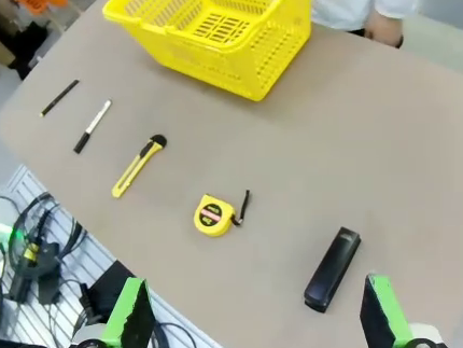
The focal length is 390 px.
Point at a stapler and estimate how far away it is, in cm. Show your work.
Position in the image: (332, 269)
Edge pixels: (311, 307), (351, 231)
Span in pixels = √((351 − 311)² + (307 − 231)²) = 86 px
True span ≈ 11.6 cm
Distance from the camera = focal length × true span ÷ span in pixels = 390 × 11.6 ÷ 86 = 52.6 cm
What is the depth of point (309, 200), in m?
0.594
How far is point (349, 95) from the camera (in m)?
0.661
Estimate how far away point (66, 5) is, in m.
2.440
